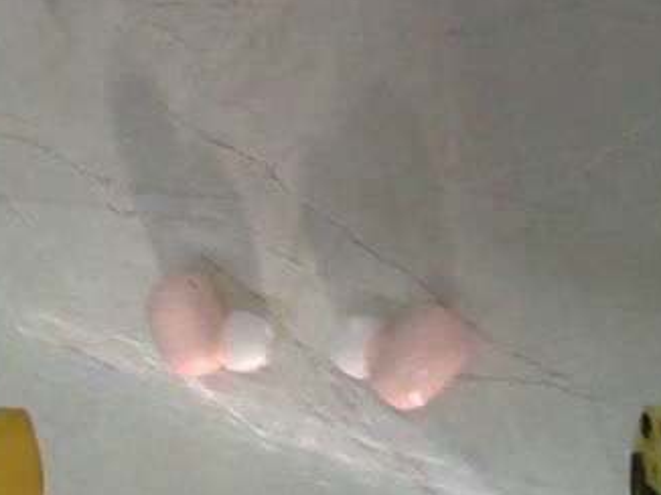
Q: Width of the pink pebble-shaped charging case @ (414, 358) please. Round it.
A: It measures about 2 cm.
